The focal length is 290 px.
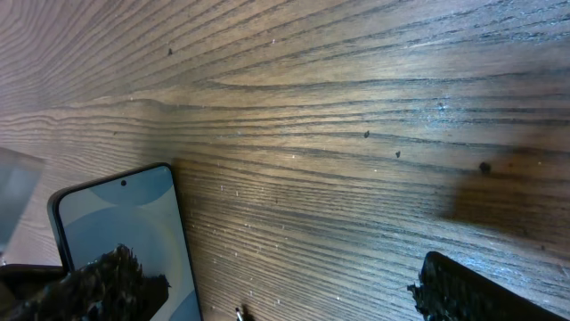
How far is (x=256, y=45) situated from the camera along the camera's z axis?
14.4 cm

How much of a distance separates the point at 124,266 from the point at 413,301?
0.117 metres

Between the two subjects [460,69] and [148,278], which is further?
[148,278]

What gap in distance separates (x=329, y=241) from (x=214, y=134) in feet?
0.297

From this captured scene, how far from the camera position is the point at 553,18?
0.085m

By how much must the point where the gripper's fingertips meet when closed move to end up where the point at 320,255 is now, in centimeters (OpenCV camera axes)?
(2.0, 1.5, 5.5)

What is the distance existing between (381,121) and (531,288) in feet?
0.260

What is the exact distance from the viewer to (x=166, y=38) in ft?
0.592

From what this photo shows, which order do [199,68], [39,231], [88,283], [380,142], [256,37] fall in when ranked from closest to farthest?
[88,283]
[380,142]
[256,37]
[199,68]
[39,231]

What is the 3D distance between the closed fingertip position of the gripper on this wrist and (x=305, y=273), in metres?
0.070

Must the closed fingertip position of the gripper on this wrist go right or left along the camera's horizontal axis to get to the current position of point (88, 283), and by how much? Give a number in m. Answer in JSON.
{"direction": "left", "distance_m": 0.048}

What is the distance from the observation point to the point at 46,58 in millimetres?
287

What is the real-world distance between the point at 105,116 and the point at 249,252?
0.174 m

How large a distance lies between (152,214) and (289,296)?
10.2cm

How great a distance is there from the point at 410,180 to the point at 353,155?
2.6cm

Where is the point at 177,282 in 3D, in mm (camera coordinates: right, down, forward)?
(-75, 88, 206)

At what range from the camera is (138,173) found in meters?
0.183

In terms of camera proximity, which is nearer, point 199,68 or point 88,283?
point 88,283

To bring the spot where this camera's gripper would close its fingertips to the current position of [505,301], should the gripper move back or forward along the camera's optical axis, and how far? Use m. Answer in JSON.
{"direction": "back", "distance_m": 0.034}

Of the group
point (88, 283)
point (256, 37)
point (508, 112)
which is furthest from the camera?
point (256, 37)

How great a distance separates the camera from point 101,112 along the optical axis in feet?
0.807

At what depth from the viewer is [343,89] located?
0.124 meters

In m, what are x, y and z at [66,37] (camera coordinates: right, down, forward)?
(-0.193, -0.108, 0.255)

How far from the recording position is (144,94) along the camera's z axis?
0.206 meters

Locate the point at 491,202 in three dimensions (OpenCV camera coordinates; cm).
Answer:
(7.5, 1.6, 10.3)

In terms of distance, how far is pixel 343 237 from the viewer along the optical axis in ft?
0.459

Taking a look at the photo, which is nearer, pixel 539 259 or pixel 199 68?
pixel 539 259
